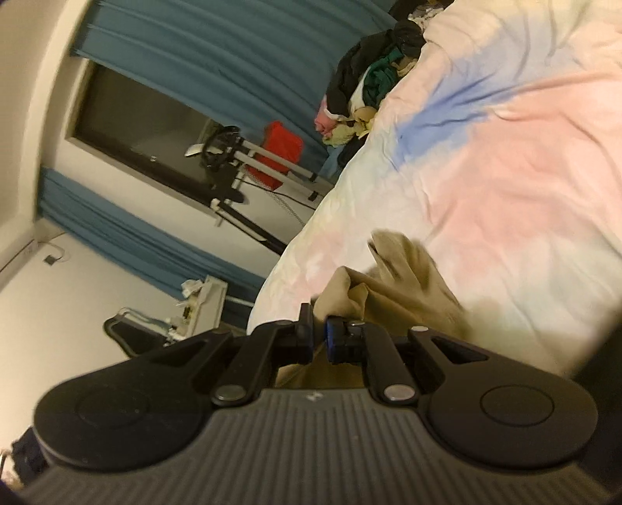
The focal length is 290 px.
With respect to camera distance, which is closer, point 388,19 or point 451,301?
point 451,301

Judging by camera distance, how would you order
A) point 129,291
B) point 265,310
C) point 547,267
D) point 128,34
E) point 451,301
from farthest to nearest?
point 129,291 > point 128,34 > point 265,310 > point 451,301 > point 547,267

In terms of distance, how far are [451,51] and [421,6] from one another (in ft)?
3.863

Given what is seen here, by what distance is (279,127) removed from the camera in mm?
1258

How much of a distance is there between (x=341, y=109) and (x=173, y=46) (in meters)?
1.094

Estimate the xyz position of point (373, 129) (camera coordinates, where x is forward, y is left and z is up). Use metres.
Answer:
(0.683, -0.144, 0.286)

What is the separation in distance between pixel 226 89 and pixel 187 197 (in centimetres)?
83.7

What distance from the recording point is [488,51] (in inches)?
14.14

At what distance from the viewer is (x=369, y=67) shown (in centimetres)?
107.2

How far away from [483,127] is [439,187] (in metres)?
0.114

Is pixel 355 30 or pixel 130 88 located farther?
pixel 130 88

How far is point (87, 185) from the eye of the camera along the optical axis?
1.649 metres

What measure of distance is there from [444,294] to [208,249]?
6.493 feet

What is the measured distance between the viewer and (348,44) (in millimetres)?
1341

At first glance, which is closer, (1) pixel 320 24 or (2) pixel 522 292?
(2) pixel 522 292

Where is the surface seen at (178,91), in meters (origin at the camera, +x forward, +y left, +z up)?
(1.360, 0.791, 0.871)

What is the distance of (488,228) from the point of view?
27.4 centimetres

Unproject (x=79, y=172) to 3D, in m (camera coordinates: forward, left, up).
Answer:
(1.591, 1.790, 0.533)

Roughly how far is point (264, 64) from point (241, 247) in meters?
1.249

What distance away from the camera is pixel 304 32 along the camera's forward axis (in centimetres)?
129.4

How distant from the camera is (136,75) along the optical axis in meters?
1.258

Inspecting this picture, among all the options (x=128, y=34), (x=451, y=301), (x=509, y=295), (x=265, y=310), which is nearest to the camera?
(x=509, y=295)

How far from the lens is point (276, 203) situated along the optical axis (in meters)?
1.868
